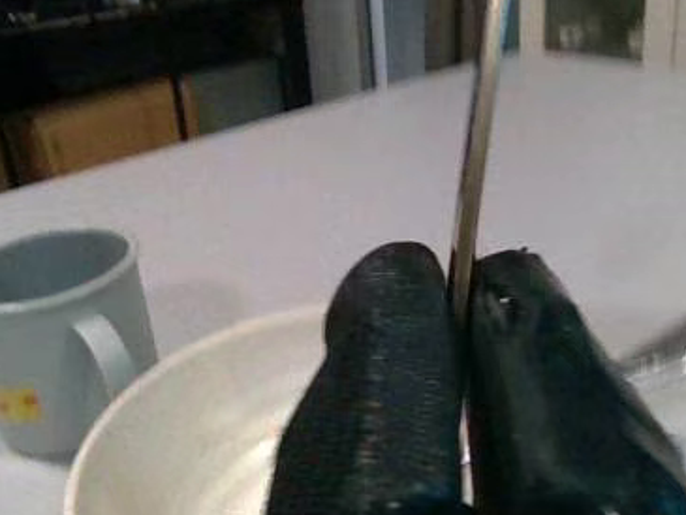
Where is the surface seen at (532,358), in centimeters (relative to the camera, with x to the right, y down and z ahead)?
(1.8, 0.9, 7.1)

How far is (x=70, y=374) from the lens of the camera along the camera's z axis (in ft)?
1.04

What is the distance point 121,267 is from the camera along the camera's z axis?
1.074 feet

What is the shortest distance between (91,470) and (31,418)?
100mm

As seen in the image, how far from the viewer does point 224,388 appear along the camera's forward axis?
299mm

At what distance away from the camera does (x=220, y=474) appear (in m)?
0.29

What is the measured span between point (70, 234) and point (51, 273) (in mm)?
21

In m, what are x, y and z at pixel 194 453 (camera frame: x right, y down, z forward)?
(-0.054, 0.071, 0.285)

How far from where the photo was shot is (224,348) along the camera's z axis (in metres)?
0.30

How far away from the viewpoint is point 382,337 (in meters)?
0.07

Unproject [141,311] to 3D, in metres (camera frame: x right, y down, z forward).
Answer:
(-0.089, 0.024, 0.349)

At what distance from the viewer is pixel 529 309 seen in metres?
0.08

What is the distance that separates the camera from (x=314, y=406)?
0.07m

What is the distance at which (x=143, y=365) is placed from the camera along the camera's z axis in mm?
349
